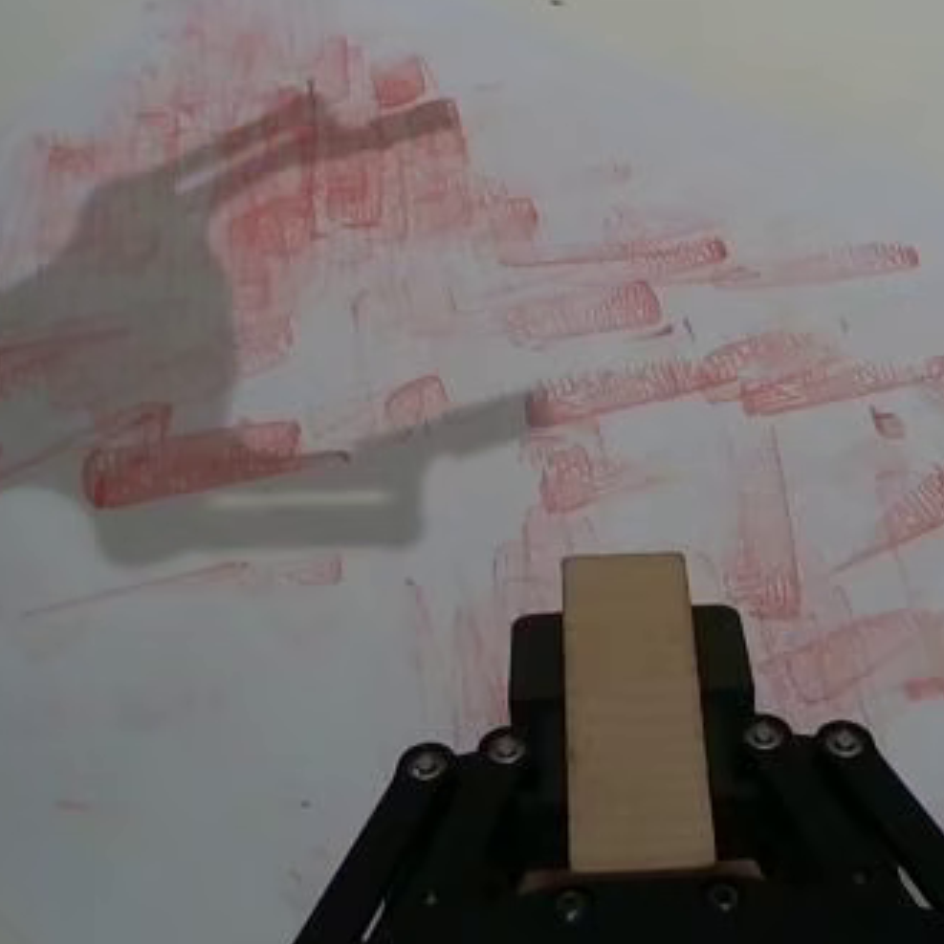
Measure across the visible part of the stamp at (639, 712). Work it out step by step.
Actual span ≈ 1.7 cm
Edges: (565, 716), (700, 710)
Span in the image = √((700 − 565)² + (716 − 710)²) = 135 px
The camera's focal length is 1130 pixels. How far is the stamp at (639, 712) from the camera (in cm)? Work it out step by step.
Depth = focal length × actual span ÷ span in the image = 1130 × 1.7 ÷ 135 = 14.2 cm
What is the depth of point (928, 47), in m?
0.263
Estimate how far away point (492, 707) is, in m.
0.184
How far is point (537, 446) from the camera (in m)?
0.213
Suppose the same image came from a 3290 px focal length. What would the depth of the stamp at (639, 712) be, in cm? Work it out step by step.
Depth = focal length × actual span ÷ span in the image = 3290 × 1.7 ÷ 135 = 41.4 cm
